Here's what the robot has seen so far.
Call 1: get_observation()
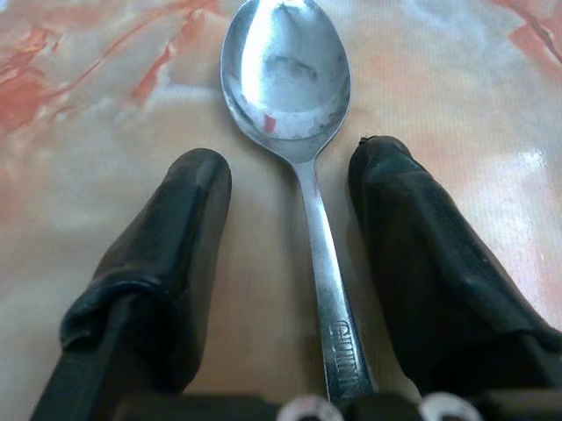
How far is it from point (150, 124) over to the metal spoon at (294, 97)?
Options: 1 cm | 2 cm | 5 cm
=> 5 cm
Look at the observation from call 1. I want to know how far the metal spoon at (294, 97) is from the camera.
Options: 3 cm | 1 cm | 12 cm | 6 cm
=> 12 cm
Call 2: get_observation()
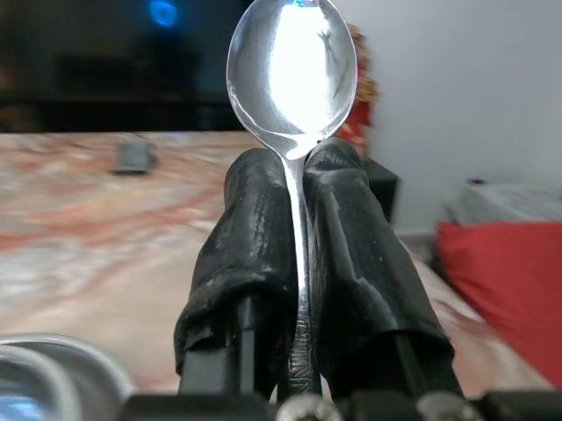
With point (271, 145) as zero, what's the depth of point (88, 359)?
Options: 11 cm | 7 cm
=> 11 cm
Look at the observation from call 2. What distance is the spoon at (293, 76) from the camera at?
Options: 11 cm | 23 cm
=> 11 cm
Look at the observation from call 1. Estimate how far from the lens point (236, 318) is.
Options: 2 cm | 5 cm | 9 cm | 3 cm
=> 9 cm
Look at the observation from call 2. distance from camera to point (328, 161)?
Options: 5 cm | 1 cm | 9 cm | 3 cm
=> 9 cm
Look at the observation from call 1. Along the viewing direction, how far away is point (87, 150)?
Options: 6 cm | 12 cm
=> 12 cm
